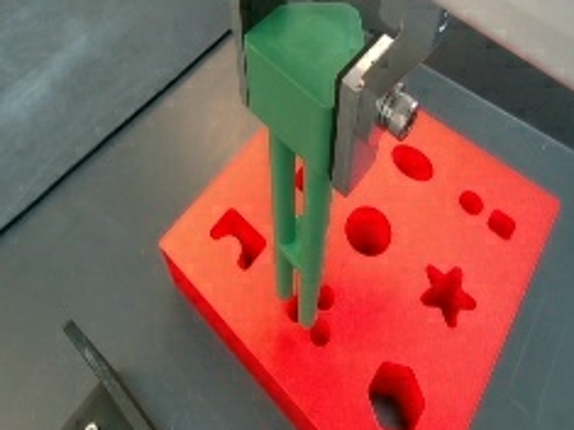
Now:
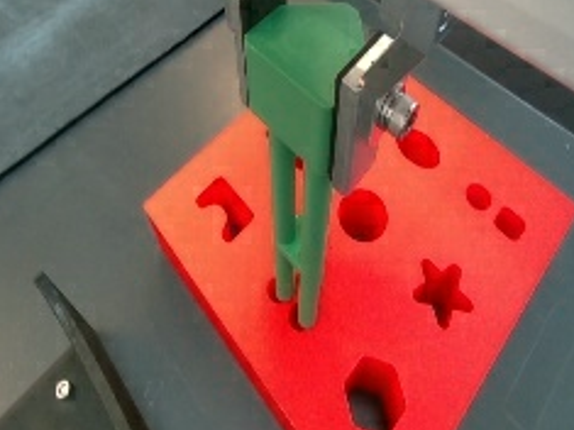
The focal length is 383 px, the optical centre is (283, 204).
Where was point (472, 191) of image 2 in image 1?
[465, 198]
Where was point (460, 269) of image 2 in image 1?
[461, 271]
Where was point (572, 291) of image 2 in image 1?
[559, 280]
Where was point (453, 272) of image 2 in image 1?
[455, 274]
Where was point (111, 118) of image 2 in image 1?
[112, 160]
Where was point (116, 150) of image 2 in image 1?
[119, 191]
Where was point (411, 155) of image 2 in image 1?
[408, 170]
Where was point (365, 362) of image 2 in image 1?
[384, 368]
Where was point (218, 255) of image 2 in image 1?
[235, 283]
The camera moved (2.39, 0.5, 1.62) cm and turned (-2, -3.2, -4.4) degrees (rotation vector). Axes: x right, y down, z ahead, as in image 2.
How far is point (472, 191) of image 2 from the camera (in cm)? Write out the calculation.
Match in image 1: (465, 198)
Lens distortion: small
Corrected for the turn = (465, 198) rotated by (2, 3.2, 4.4) degrees = (492, 199)
Shift in x = 492 - 472 = 20 px
Pixels from centre = 492 - 283 = 209 px
Depth = (focal length * move right - pixels from centre * move ahead) / shift = (383 * 2.39 - 209 * 1.62) / 20 = (915.37 - 338.58) / 20 = 576.79 / 20 = 28.8 cm
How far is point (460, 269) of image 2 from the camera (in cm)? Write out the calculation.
Match in image 1: (461, 271)
Lens distortion: small, but non-square pixels can throw off triangulation
Estimated depth ≈ 25.6 cm
